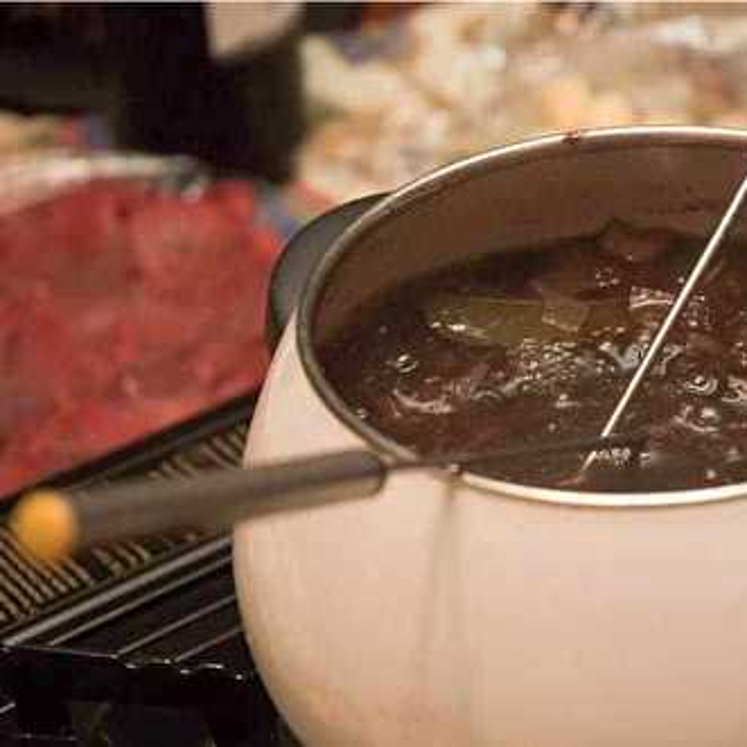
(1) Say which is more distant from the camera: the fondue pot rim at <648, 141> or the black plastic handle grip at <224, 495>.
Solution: fondue pot rim
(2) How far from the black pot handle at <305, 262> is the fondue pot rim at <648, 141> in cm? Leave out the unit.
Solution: 9.4
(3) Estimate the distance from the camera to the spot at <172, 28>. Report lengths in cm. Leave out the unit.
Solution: 110.7
